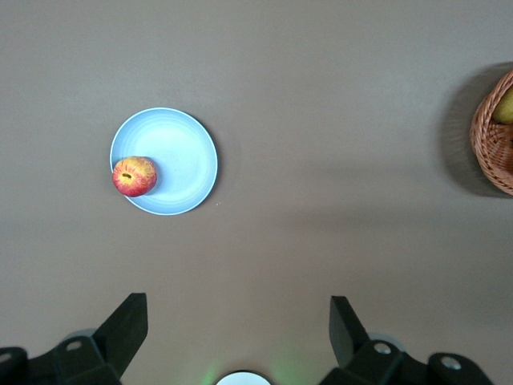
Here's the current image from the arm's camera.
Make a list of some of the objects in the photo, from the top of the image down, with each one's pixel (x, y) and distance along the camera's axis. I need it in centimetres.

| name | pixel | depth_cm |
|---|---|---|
| brown wicker basket | [491, 141] | 57.5 |
| blue plate | [183, 153] | 58.8 |
| red apple | [134, 176] | 54.0 |

